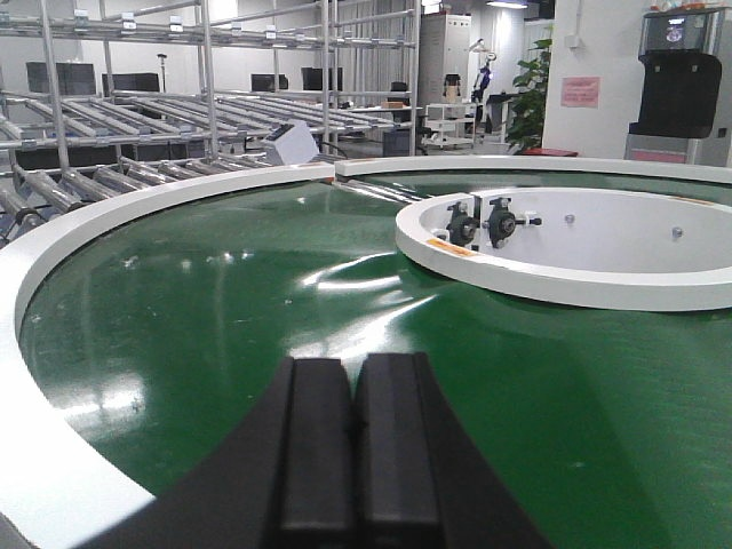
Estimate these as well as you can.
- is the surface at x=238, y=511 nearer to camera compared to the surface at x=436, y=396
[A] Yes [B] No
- A
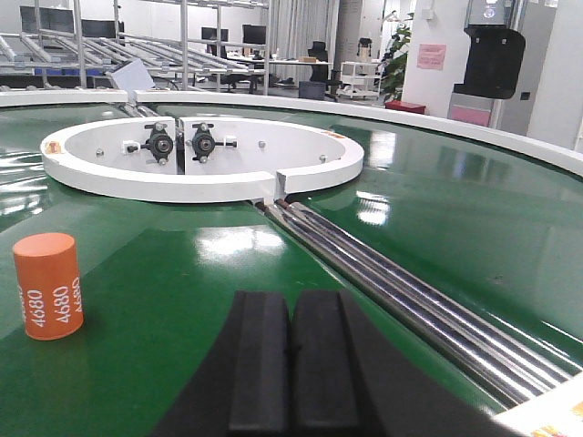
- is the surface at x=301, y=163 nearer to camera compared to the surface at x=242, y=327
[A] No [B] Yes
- A
